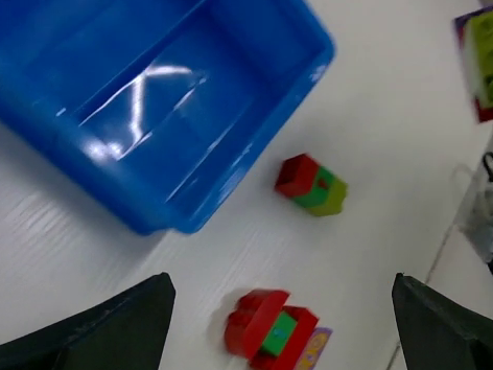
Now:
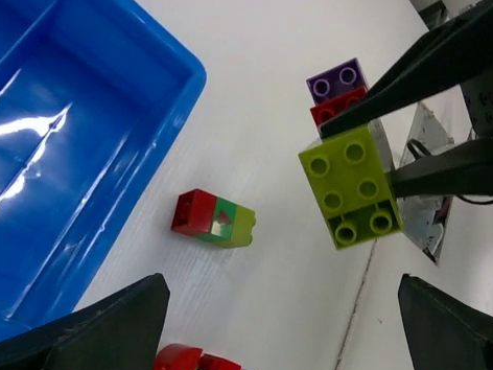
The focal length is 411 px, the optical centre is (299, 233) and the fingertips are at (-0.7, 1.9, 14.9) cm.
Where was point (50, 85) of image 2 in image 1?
[202, 51]
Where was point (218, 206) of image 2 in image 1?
[319, 173]
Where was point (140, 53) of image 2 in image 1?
[284, 28]
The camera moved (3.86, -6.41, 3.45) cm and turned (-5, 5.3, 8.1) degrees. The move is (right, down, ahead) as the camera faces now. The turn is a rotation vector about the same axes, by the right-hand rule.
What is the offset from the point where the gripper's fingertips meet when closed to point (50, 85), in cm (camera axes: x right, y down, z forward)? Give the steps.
In image 1: (202, 51)
Lens distortion: small
Without the rotation = (202, 51) rotated by (5, -5.3, -8.1) degrees = (126, 20)
Shift in x = 126 - 50 = 76 px
Pixels from centre = 126 - 299 = -173 px
Depth = (focal length * move right - pixels from centre * move ahead) / shift = (411 * 3.86 - (-173) * 3.45) / 76 = (1586.46 - (-596.85)) / 76 = 2183.31 / 76 = 28.7 cm
Right of the camera ~ -17.6 cm
Down from the camera ~ -10.5 cm
From the fingertips = (right, down, depth) - fingertips = (-17.6, -10.5, 28.7) - (-0.7, 1.9, 14.9) = (-16.9, -12.4, 13.8) cm
Between the fingers? no
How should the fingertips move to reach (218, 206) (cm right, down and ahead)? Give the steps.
In image 1: (319, 173)
Lens distortion: small
Without the rotation = (319, 173) rotated by (5, -5.3, -8.1) degrees = (270, 136)
Shift in y = 136 - 206 = -70 px
Pixels from centre = 136 - 233 = -97 px
Depth = (focal length * move down - pixels from centre * move ahead) / shift = (411 * (-6.41) - (-97) * 3.45) / (-70) = (-2634.51 - (-334.65)) / (-70) = -2299.86 / (-70) = 32.9 cm
Right of the camera = (x - centre x) * depth / focal length = (218 - 299) * 32.9 / 411 = -6.5 cm
Down from the camera = (y - centre y) * depth / focal length = (206 - 233) * 32.9 / 411 = -2.2 cm
From the fingertips = (right, down, depth) - fingertips = (-6.5, -2.2, 32.9) - (-0.7, 1.9, 14.9) = (-5.8, -4.1, 18.0) cm
Between the fingers? no
